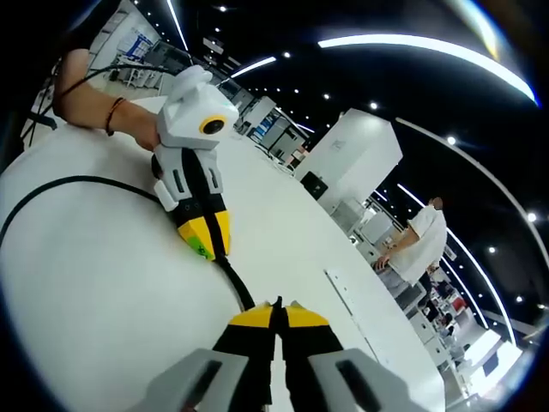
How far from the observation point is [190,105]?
12.0 cm

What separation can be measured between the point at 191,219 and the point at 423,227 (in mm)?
1563

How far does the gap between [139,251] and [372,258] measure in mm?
2359

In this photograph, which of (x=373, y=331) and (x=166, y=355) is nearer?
(x=166, y=355)

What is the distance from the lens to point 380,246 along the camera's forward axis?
2250 millimetres

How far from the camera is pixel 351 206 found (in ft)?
8.023

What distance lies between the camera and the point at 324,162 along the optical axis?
292.9 cm

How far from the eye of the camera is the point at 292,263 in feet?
0.987

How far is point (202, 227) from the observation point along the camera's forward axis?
0.168 metres

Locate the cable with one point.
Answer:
(233,281)

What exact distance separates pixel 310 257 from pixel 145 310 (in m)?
0.328

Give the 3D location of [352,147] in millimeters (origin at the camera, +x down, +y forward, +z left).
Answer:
(-1159, 2614, -1235)

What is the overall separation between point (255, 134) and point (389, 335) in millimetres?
6688

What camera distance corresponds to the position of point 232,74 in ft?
14.672

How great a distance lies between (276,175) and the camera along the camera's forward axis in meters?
0.885

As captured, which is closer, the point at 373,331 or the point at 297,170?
the point at 373,331

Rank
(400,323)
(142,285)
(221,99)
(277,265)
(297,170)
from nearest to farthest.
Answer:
(142,285)
(221,99)
(277,265)
(400,323)
(297,170)

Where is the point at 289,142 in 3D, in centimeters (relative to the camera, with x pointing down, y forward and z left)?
(-258.0, 575.3, -41.4)
